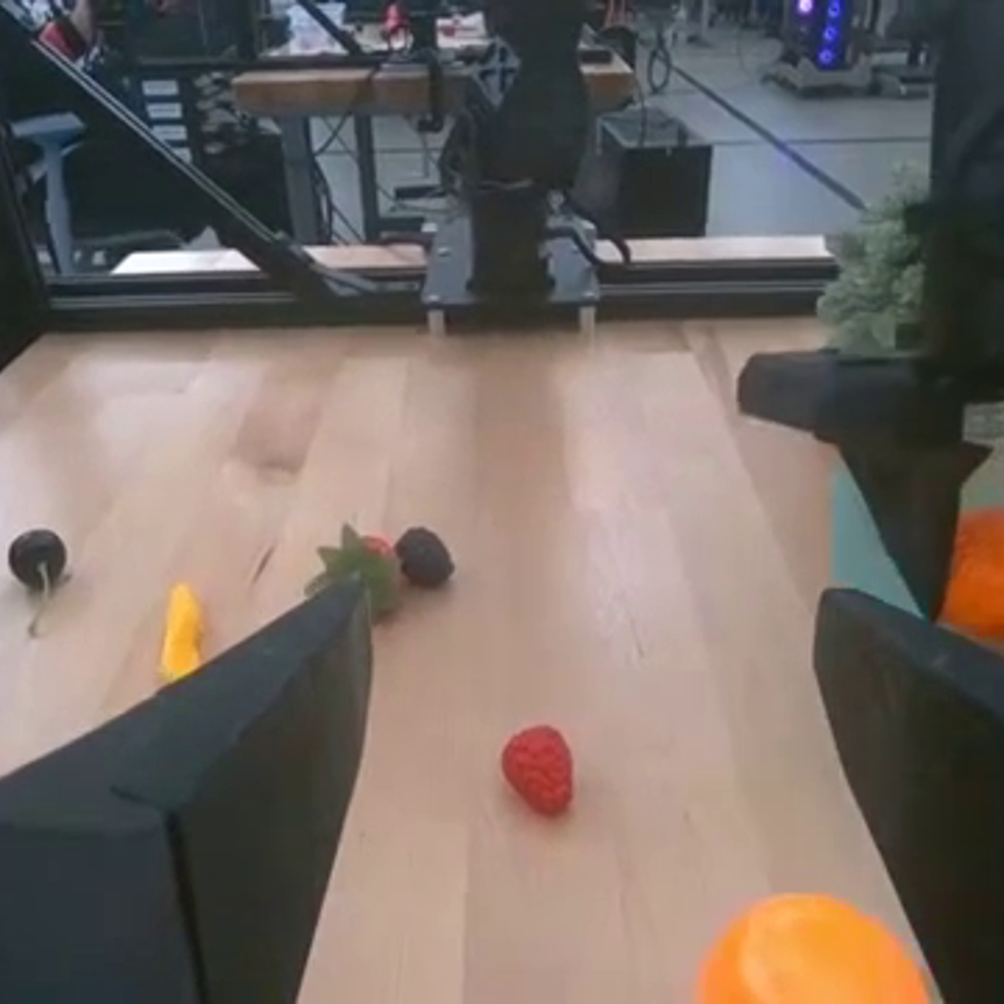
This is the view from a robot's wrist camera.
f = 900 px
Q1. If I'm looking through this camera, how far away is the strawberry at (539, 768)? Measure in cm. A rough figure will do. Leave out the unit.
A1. 30

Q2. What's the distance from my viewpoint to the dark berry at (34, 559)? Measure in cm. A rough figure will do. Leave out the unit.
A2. 40

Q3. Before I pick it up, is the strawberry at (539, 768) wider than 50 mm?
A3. No.

